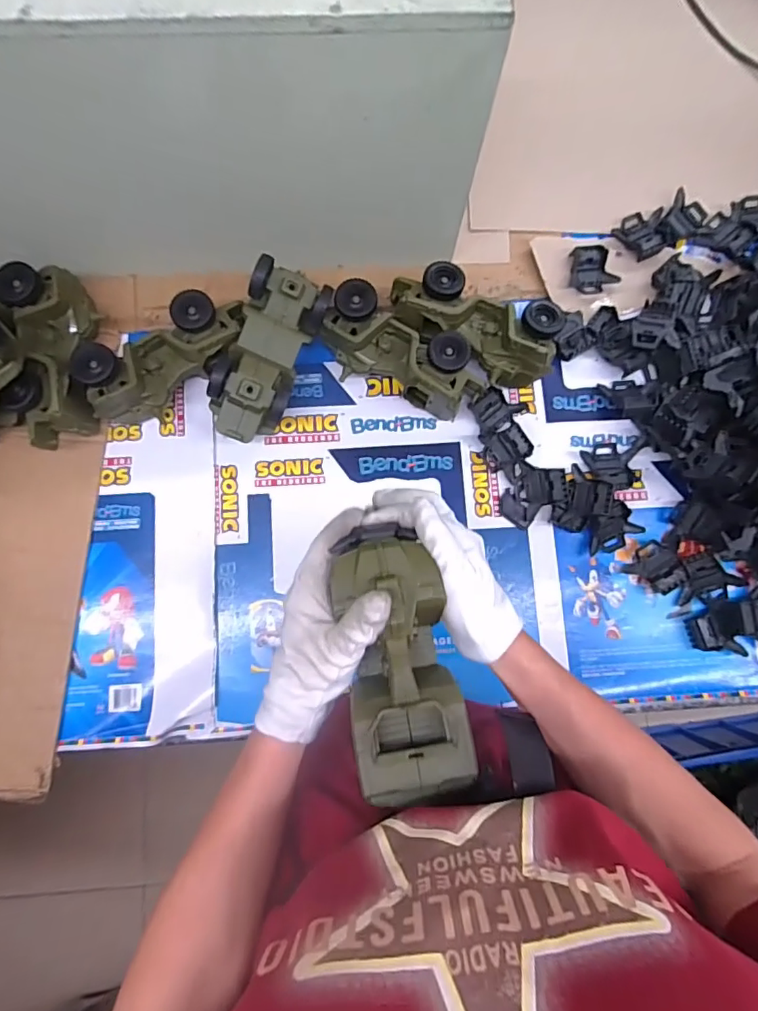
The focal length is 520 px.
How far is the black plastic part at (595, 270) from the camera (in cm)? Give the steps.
Edges: (569, 278), (620, 278)
Real size ≈ 6.2 cm
Apparent size = 620 - 569 = 51 px
Distance from the camera = focal length * real size / apparent size = 520 * 6.2 / 51 = 63.2 cm
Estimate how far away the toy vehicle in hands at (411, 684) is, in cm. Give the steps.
Edges: (377, 523), (423, 801)
Real size ≈ 20.3 cm
Apparent size = sqrt((423 - 377)^2 + (801 - 523)^2) = 282 px
Distance from the camera = focal length * real size / apparent size = 520 * 20.3 / 282 = 37.4 cm
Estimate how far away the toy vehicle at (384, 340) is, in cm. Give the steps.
Edges: (333, 291), (450, 420)
Real size ≈ 19.4 cm
Apparent size = sqrt((450 - 333)^2 + (420 - 291)^2) = 174 px
Distance from the camera = focal length * real size / apparent size = 520 * 19.4 / 174 = 58.0 cm
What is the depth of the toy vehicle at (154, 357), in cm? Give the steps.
Edges: (111, 425), (238, 302)
Real size ≈ 19.3 cm
Apparent size = sqrt((238 - 111)^2 + (425 - 302)^2) = 177 px
Distance from the camera = focal length * real size / apparent size = 520 * 19.3 / 177 = 56.7 cm
